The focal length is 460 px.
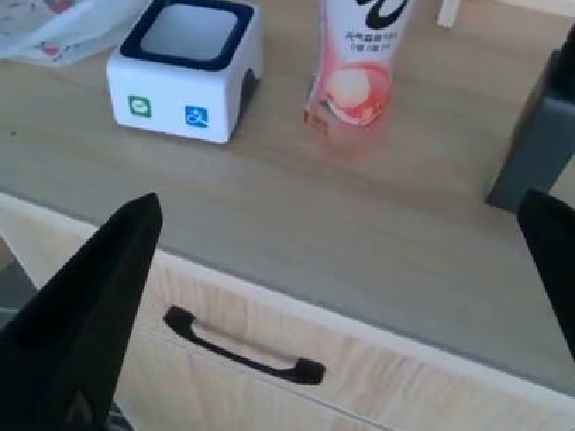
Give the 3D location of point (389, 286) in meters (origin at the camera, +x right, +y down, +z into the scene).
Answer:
(0.066, 0.046, 0.295)

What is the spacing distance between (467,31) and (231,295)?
399mm

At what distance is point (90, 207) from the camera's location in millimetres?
335

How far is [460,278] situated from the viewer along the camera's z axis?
0.982 ft

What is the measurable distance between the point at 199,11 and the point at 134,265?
0.336 m

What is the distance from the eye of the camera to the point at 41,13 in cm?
49.2

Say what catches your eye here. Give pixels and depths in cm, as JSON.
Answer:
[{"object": "pink drink bottle", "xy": [364, 50], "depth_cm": 29.5}, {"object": "dark grey bottle", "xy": [560, 110], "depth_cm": 26.3}]

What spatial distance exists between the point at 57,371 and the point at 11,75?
1.471ft

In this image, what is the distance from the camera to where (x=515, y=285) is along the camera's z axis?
0.972 feet

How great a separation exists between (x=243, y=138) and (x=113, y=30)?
0.184 m

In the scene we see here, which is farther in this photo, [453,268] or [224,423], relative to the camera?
[224,423]

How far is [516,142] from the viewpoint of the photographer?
0.294 meters

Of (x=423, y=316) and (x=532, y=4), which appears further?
(x=532, y=4)

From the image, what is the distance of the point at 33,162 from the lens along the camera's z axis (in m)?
0.363

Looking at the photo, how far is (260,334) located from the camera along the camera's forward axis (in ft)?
1.107

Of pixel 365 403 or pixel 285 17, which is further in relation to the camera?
pixel 285 17

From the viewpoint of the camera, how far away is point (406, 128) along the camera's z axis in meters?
0.395

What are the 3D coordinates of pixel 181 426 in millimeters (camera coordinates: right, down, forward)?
(-170, 339, 743)
